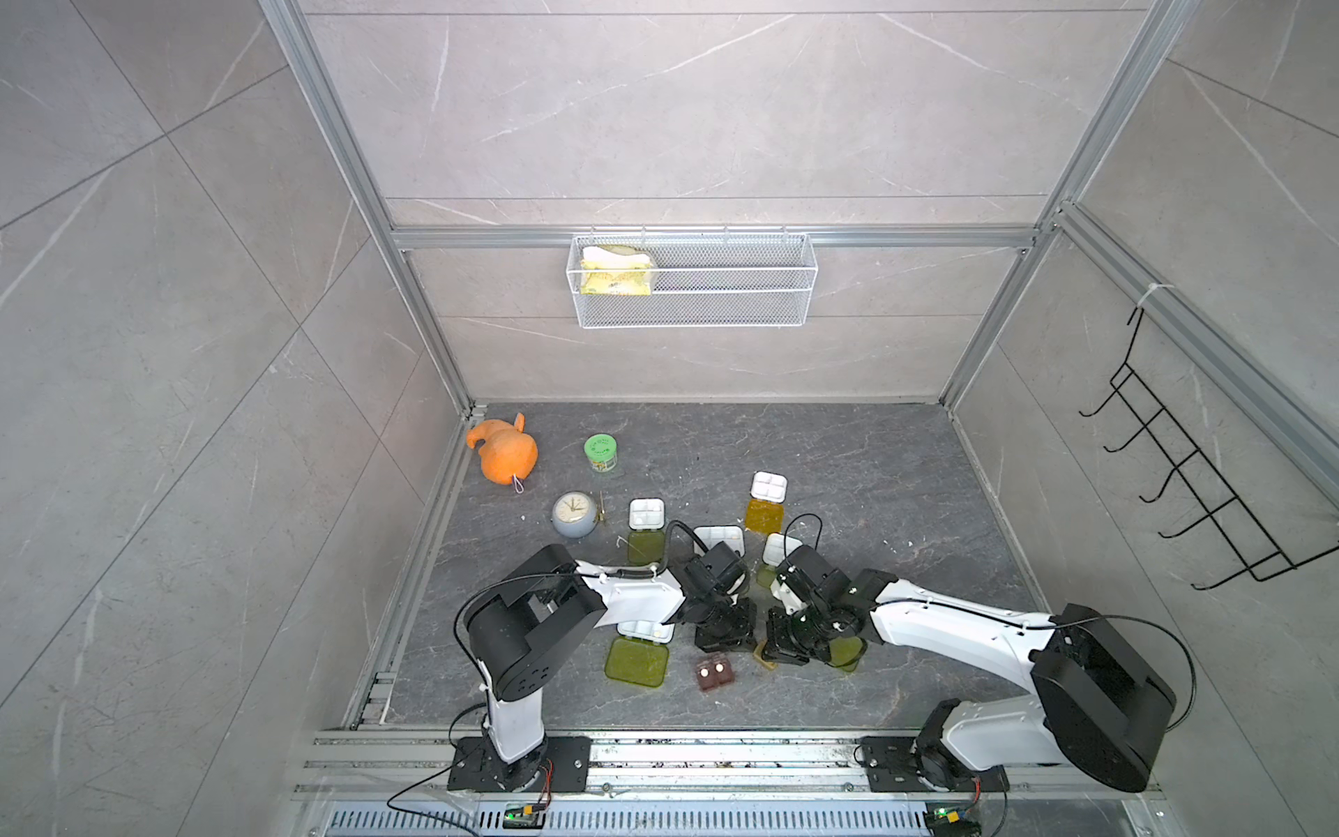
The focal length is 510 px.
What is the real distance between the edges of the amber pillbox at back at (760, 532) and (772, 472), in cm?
13.7
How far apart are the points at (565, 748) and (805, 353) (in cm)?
90.2
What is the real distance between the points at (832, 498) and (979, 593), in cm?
31.0
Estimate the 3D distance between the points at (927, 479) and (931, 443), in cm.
10.7
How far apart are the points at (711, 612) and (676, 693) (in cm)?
17.3
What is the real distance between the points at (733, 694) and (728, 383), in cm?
69.0
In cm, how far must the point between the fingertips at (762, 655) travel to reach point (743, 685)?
5.7
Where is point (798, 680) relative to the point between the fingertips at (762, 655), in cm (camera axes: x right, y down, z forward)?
5.9, 4.2, 0.5
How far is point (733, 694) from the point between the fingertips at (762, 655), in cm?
7.6
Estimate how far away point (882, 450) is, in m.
1.145
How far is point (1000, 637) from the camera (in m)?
0.486
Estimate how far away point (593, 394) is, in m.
1.260
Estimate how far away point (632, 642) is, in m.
0.865
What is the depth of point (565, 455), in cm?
113.4
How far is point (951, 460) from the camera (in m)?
1.129
